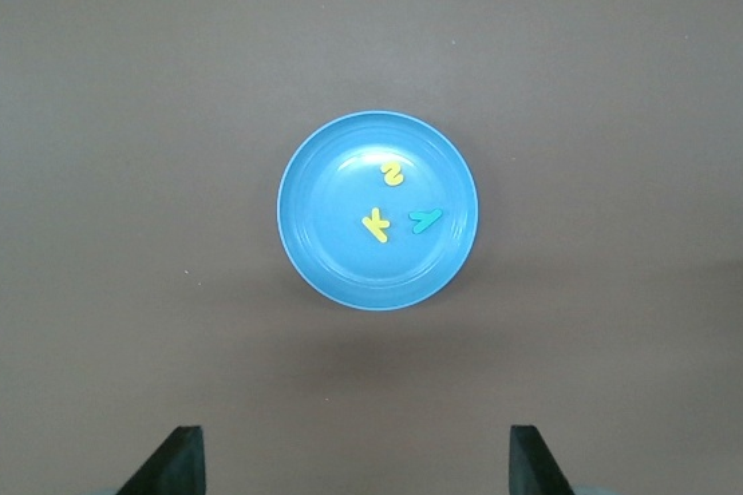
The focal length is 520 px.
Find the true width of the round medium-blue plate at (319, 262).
19.7 cm

